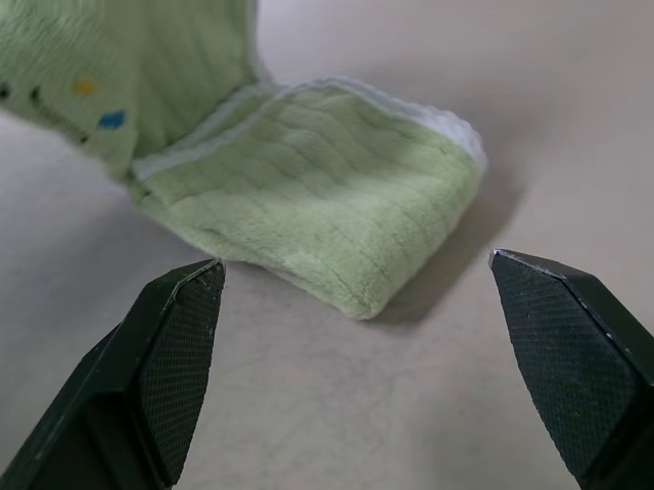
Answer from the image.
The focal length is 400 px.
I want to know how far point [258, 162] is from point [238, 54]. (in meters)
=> 0.080 m
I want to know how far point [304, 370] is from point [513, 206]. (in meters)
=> 0.110 m
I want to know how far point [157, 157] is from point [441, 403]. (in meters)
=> 0.175 m
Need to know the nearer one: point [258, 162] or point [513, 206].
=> point [513, 206]
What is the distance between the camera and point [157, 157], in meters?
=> 0.209 m
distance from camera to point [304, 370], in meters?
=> 0.152 m
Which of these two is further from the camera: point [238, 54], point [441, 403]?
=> point [238, 54]
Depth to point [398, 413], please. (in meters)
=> 0.134 m
